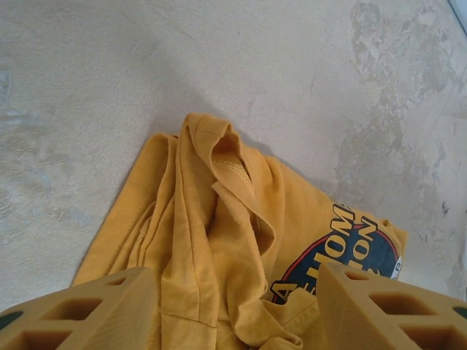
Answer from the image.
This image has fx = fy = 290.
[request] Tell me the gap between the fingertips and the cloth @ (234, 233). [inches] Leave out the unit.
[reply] 2.4
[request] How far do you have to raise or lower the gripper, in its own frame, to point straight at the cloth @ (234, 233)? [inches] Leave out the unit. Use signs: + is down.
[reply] 1.0
